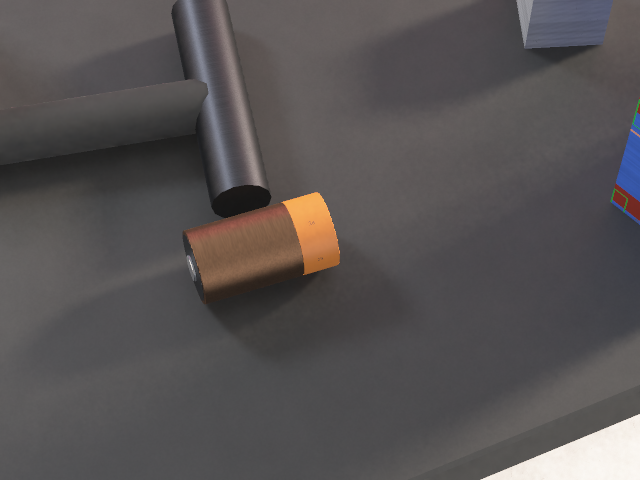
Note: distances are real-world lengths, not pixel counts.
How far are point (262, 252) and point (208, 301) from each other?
0.03 meters

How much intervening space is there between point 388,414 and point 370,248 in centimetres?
8.1

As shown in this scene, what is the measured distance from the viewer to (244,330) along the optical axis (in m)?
0.78

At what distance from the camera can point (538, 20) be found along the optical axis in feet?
2.75

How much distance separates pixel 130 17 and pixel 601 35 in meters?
0.22

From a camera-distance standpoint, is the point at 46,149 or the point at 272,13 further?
the point at 272,13

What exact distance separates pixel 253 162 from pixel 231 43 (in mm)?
68

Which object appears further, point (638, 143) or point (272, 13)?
point (272, 13)

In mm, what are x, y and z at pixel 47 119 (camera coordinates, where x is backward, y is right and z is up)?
(-801, -121, 53)

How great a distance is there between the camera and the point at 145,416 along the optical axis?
754mm

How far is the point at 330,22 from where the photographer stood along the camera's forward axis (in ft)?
2.83

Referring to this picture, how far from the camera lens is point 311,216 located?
767 millimetres

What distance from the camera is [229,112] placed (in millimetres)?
802

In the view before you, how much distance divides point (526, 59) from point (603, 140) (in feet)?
0.18

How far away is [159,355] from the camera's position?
0.77 metres

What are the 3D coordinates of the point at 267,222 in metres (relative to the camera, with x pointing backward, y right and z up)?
(-0.765, -0.022, 0.007)

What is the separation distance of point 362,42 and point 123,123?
0.13m

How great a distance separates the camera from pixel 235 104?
0.81 m

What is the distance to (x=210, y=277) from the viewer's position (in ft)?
2.49

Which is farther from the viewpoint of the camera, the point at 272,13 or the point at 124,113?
the point at 272,13

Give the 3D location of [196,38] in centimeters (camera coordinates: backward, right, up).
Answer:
(-82.5, -5.6, 9.2)
